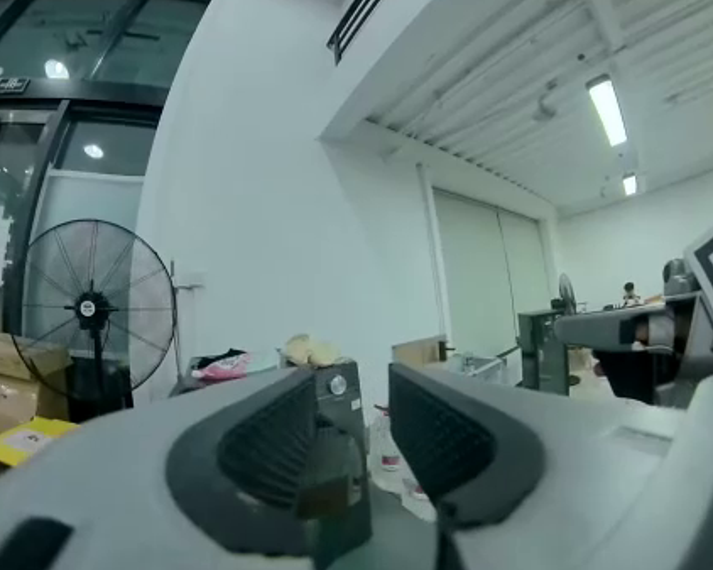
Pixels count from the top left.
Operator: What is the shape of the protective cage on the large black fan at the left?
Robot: Circular
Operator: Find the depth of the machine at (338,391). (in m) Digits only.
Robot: 0.85
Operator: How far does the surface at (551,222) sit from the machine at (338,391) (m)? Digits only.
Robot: 5.37
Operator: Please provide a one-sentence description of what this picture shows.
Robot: The picture shows a wide-angle view of a white-walled indoor space, with dark gripper jaws in the foreground, a large black fan on the left, and assorted items and equipment in the background.
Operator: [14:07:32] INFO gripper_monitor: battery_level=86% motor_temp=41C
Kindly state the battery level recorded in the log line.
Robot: The recorded battery level is 86%.
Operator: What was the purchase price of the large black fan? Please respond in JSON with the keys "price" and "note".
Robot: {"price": null, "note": "The purchase price cannot be determined from the photo."}
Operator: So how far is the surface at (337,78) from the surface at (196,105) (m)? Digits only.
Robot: 1.02
